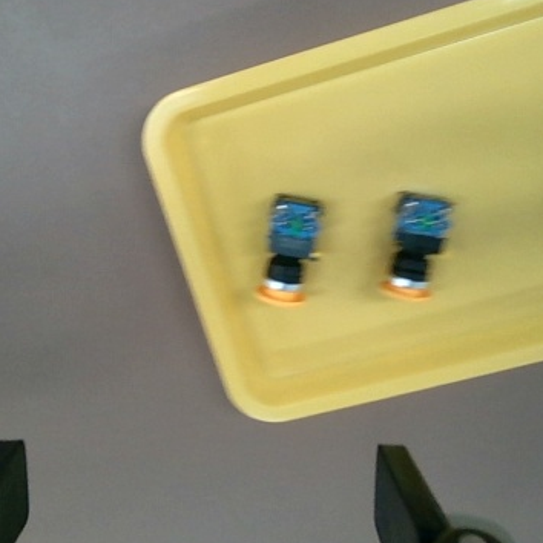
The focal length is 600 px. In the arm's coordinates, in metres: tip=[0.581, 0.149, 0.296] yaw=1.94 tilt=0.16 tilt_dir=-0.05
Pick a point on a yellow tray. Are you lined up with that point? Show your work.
Yellow tray: pixel (505, 103)
Where the gripper would land: (255, 219)
Error right in the picture ≈ 0.177 m
Error up in the picture ≈ 0.085 m
Picture right, in the arm's axes = (cos(yaw), sin(yaw)) = (cos(1.94), sin(1.94)) = (-0.361, 0.933)
Picture up, in the arm's axes = (-sin(yaw), cos(yaw)) = (-0.933, -0.361)
Move = error right * picture right + error up * picture up = 0.177 * (-0.361, 0.933) + 0.085 * (-0.933, -0.361) = (-0.143, 0.134) m
Goal = tip + move = (0.581, 0.149) + (-0.143, 0.134) = (0.438, 0.283) m
Distance to move = sqrt((-0.143)^2 + 0.134^2) = 0.196 m
Lined up (within 0.02 m)? 0.196 >= 0.02, so no
